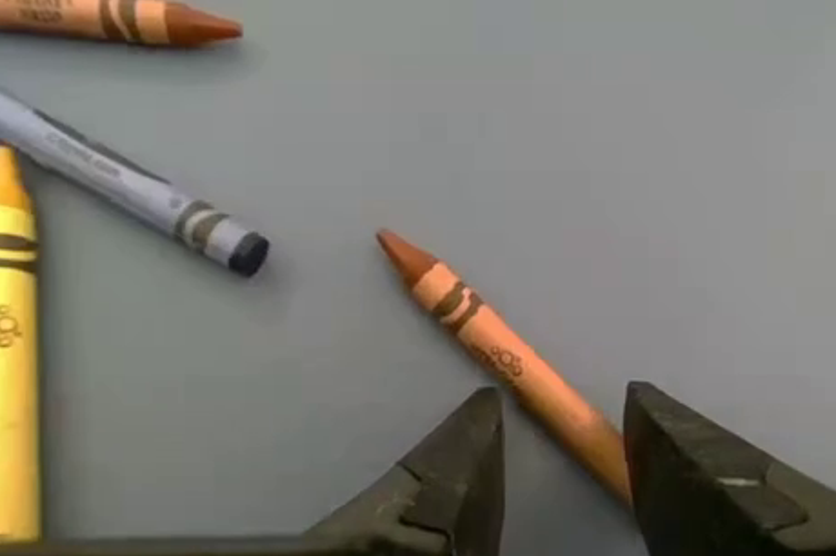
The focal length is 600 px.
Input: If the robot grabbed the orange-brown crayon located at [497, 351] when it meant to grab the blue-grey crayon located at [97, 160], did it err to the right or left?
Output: Right.
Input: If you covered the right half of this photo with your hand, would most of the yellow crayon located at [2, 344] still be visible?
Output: Yes.
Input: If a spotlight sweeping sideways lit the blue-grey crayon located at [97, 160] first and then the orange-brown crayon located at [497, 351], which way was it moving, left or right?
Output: Right.
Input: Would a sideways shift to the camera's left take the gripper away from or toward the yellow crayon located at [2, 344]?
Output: Toward.
